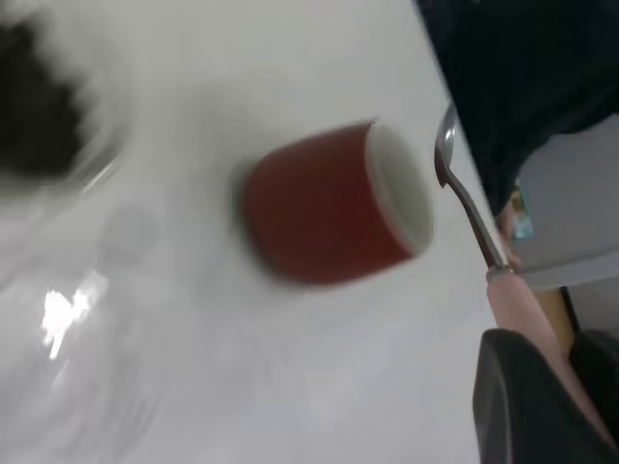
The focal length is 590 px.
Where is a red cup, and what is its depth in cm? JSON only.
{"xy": [338, 205], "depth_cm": 29.7}
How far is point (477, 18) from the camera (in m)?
1.074
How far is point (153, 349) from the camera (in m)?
0.262
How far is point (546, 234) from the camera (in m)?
1.647
